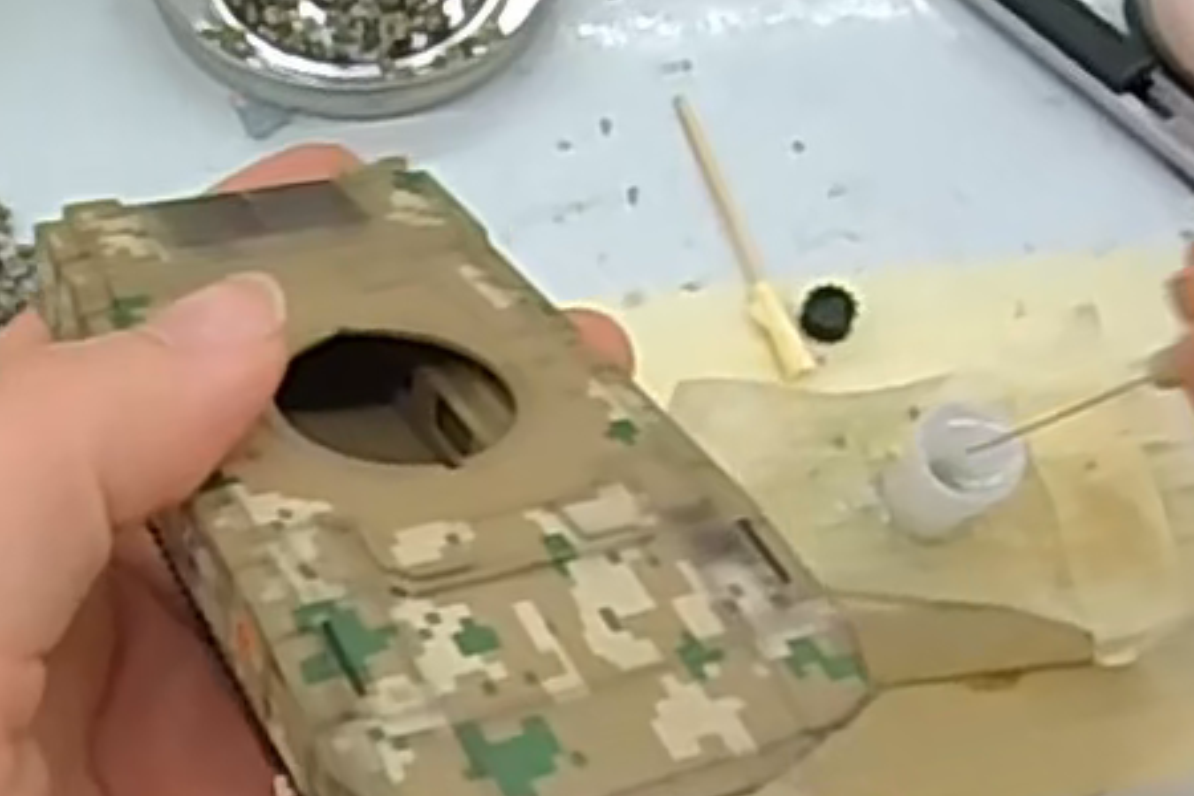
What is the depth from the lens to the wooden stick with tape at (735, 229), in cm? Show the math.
Edge pixels: (673, 102), (805, 376)
Real span across the view ≈ 5.2 cm
Span in pixels = √((805 − 673)² + (376 − 102)²) = 304 px
Focal length ≈ 1670 px
Distance from the camera = focal length × real span ÷ span in pixels = 1670 × 5.2 ÷ 304 = 28.6 cm
